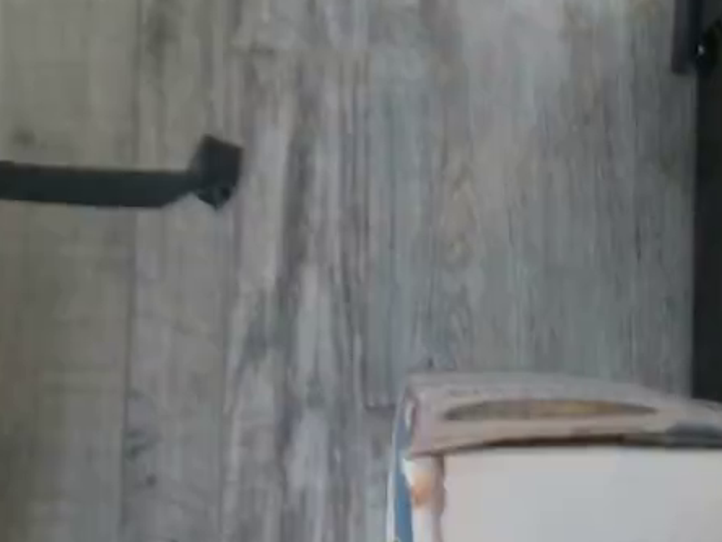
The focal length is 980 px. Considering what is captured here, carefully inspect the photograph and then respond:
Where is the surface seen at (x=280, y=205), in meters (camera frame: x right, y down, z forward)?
(-0.040, -0.033, 0.496)

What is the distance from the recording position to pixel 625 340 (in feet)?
1.590

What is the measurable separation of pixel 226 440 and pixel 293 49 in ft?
0.652

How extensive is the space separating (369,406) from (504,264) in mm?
98

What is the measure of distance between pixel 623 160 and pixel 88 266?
0.274m

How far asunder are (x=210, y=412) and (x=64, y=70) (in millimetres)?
187

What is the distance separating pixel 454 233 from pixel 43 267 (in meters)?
0.204

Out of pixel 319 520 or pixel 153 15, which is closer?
pixel 319 520

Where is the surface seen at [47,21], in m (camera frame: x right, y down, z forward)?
(-0.157, -0.125, 0.513)

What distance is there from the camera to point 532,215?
1.617ft

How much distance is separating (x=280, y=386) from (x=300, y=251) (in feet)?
0.223

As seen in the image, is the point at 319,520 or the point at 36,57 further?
the point at 36,57

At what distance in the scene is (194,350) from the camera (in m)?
0.489

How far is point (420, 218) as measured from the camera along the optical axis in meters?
0.493

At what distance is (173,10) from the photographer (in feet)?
1.676

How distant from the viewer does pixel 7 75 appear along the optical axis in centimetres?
51.0

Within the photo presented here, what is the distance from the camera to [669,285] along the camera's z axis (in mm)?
488

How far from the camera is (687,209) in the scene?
49.3cm

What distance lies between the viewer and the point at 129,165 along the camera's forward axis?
502 mm

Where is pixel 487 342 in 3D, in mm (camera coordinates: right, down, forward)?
(63, 36, 485)
